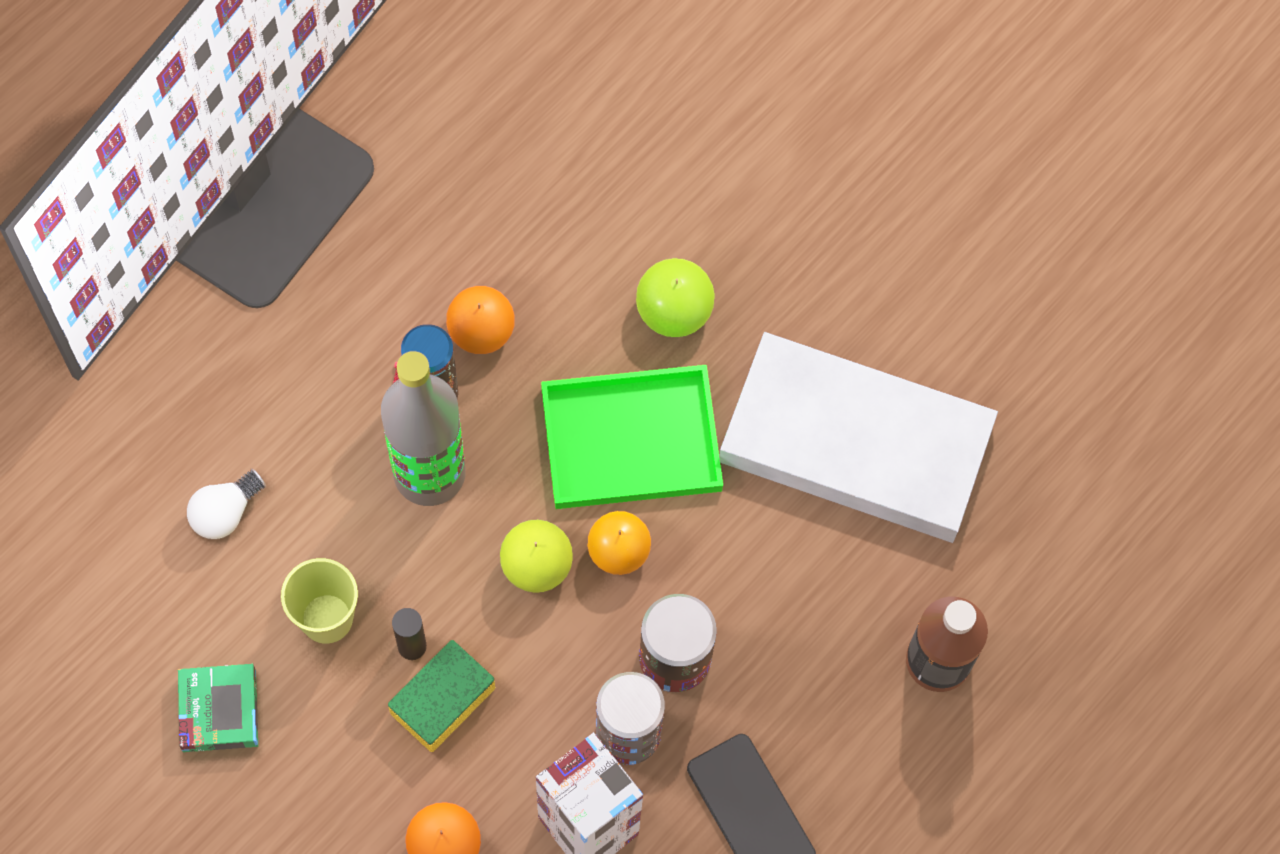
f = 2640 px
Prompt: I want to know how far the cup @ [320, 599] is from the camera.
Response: 2.71 m.

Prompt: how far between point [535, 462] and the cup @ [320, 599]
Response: 0.27 m.

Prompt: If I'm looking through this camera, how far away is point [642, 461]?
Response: 2.77 m.

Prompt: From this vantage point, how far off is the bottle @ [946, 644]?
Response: 2.58 m.

